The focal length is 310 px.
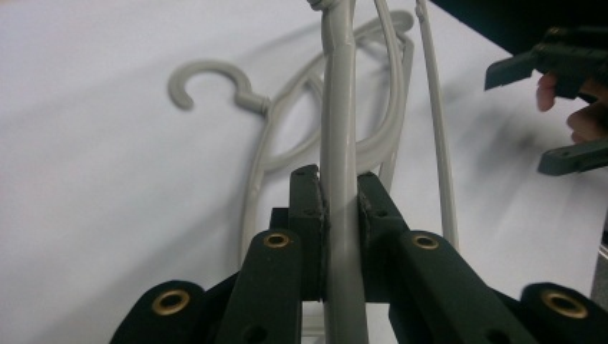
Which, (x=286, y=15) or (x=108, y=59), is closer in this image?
(x=108, y=59)

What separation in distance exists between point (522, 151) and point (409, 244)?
32.5 centimetres

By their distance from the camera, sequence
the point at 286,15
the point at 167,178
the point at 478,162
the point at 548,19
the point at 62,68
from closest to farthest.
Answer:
the point at 167,178, the point at 62,68, the point at 478,162, the point at 286,15, the point at 548,19

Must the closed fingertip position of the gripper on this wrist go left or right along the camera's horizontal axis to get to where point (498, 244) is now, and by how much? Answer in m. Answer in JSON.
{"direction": "right", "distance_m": 0.147}

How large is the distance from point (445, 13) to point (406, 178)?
31.0 centimetres

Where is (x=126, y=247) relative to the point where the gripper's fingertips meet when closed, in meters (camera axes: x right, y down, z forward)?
(-0.115, 0.037, 0.070)

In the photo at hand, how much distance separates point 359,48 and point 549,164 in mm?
218

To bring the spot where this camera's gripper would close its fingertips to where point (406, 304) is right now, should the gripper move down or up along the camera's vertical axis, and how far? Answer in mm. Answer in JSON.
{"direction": "down", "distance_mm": 19}

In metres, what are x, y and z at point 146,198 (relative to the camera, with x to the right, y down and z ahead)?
(-0.102, 0.017, 0.202)

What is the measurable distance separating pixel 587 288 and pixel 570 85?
0.167 metres

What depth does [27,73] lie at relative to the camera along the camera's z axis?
0.232m

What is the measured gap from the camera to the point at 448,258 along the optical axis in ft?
0.208

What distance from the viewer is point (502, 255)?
9.63 inches

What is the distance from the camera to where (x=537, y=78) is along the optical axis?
0.402 m

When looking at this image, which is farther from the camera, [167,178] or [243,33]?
[243,33]

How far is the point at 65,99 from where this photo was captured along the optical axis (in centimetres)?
22.7

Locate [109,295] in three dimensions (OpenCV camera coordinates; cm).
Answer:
(-10.6, 6.7, 16.8)

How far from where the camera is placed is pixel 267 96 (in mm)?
275

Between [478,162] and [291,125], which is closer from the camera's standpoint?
[291,125]

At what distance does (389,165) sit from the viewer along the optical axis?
26.5 centimetres

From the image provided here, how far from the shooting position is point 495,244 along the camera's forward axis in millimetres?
249

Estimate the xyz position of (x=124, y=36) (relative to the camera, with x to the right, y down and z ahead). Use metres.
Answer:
(-0.160, -0.121, 0.275)

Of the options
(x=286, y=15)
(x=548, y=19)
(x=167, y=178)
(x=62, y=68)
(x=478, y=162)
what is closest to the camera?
(x=167, y=178)

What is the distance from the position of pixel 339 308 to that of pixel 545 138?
37.8 centimetres

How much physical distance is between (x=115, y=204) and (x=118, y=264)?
3.9cm

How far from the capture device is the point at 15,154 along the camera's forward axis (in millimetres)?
198

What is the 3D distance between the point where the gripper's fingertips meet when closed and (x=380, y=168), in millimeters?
159
